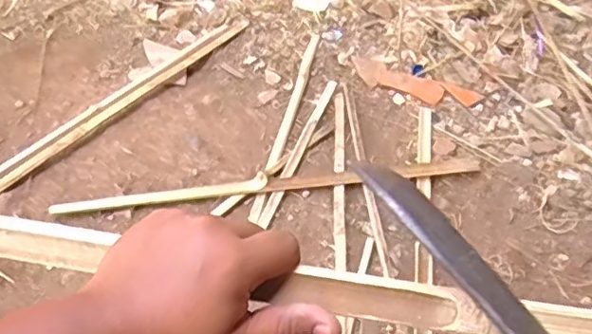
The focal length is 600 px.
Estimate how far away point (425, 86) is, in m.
1.341
